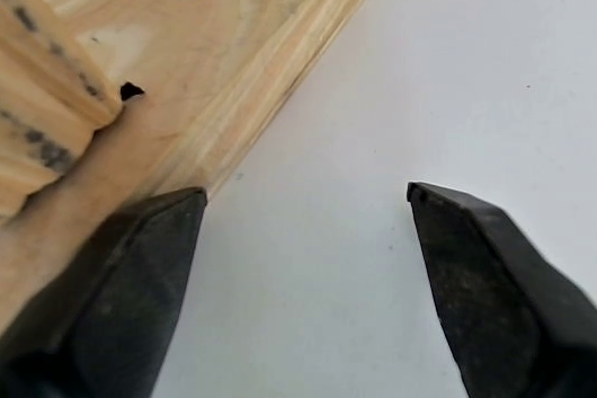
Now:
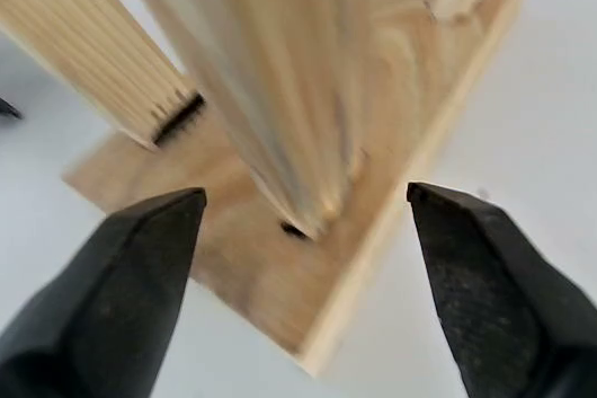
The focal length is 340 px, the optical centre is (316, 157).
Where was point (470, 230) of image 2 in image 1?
on the gripper
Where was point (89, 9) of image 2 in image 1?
out of view
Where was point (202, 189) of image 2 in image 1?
on the gripper
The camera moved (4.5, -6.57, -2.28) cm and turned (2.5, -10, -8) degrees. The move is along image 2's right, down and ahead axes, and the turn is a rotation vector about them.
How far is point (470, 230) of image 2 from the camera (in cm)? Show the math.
Match in image 1: it moves with the camera, so can't triangulate
Depth by eye ≈ 6.9 cm
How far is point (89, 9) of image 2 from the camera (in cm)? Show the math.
Match in image 1: out of view, so can't triangulate
Depth by eye ≈ 14.3 cm
